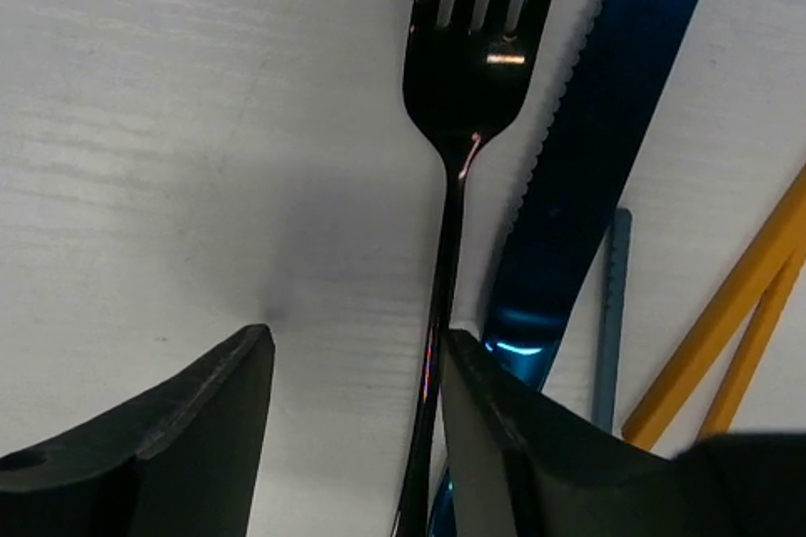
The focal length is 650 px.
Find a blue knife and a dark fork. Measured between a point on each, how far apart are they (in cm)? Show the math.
Blue knife: at (614, 89), depth ≈ 12.1 cm
Dark fork: at (468, 77), depth ≈ 11.9 cm
Difference in the image plane ≈ 2.8 cm
Depth difference = 12.1 − 11.9 = 0.2 cm
Total distance = √(difference in the image plane² + depth difference²) = √(2.8² + 0.2²) = 2.8 cm
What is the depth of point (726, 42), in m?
0.118
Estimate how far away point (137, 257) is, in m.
0.141
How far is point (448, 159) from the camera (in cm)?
12.9
